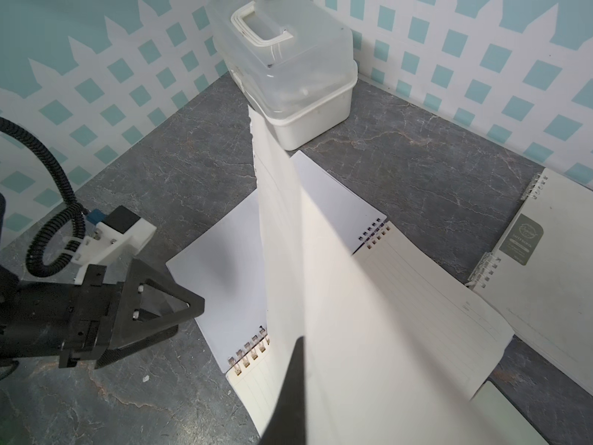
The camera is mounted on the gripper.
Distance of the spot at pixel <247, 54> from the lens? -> roughly 0.350 m
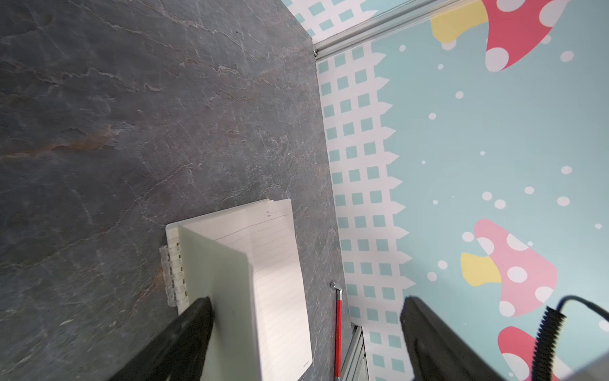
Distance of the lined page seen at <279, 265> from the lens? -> roughly 0.316 m
